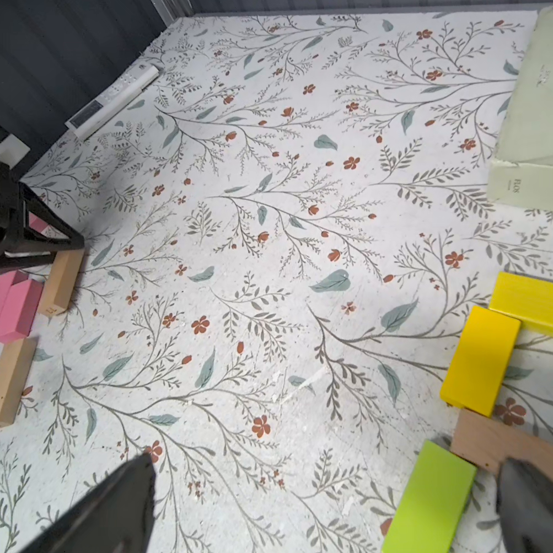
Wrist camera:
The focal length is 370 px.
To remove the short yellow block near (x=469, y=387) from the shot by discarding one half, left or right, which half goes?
right
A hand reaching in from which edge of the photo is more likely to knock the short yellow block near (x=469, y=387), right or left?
right
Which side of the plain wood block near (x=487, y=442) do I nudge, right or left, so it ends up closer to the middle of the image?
right
